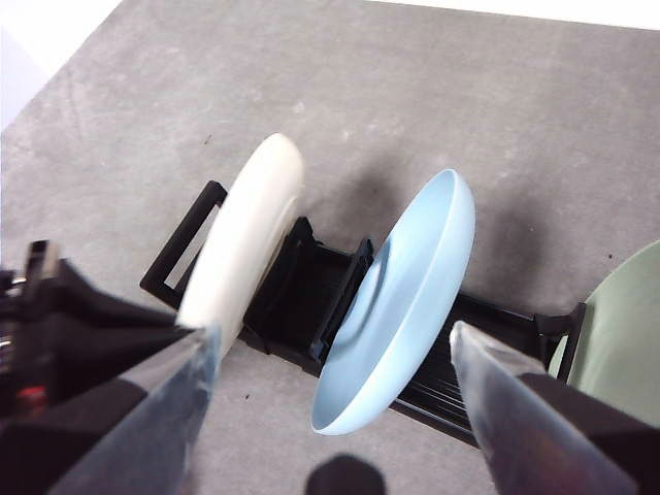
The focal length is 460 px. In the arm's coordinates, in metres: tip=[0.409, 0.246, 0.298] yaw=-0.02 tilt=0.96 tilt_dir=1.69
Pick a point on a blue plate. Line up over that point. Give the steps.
Blue plate: at (393, 344)
Where the gripper would land: (401, 470)
Offset right in the picture ≈ 0.010 m
Offset up in the picture ≈ 0.031 m
Picture right, in the arm's axes = (cos(yaw), sin(yaw)) = (cos(-0.02), sin(-0.02)) = (1.000, -0.020)
Picture up, in the arm's axes = (-sin(yaw), cos(yaw)) = (0.020, 1.000)
Move = offset right × picture right + offset up × picture up = 0.010 × (1.000, -0.020) + 0.031 × (0.020, 1.000) = (0.011, 0.031) m
New position = tip + move = (0.409, 0.246) + (0.011, 0.031) = (0.420, 0.277) m
Distance to move = √(0.011² + 0.031²) = 0.033 m
Lined up before moving (within 0.02 m)? 0.033 ≥ 0.02, so no
